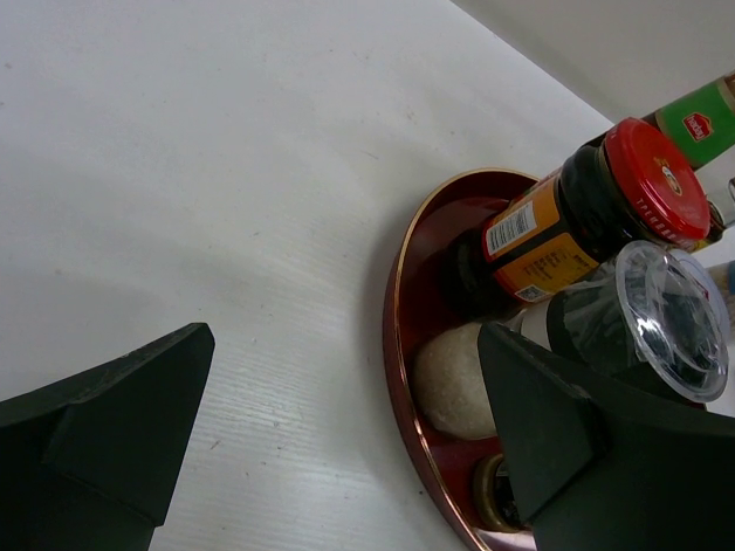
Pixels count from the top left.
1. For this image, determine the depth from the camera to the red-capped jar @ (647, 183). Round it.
20 cm from the camera.
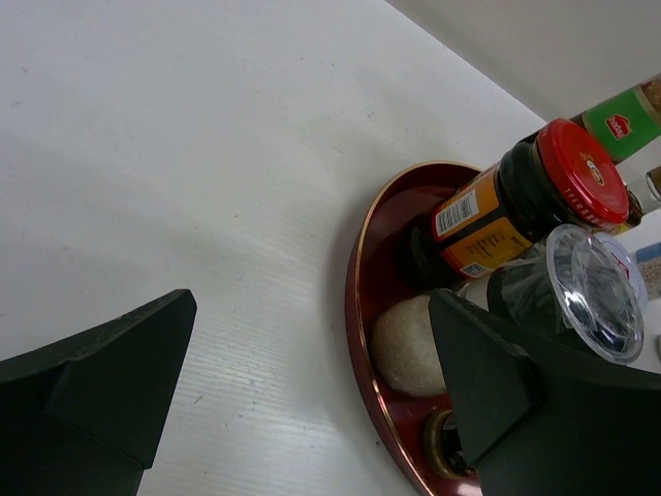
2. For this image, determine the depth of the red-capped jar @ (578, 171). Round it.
20 cm from the camera.
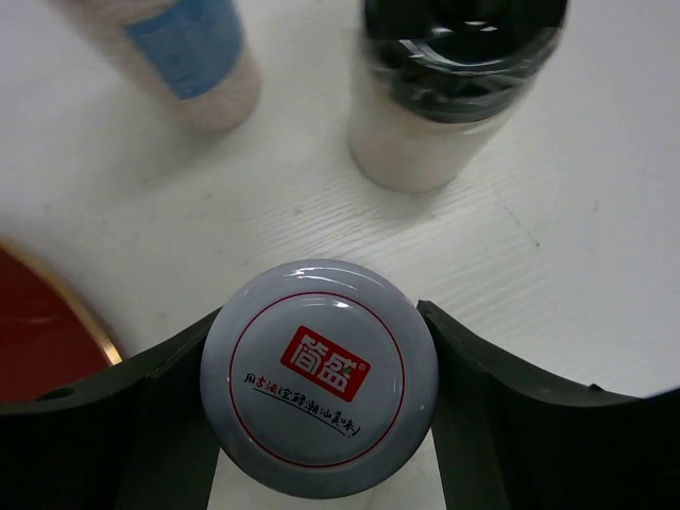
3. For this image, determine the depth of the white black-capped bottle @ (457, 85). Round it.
11 cm from the camera.
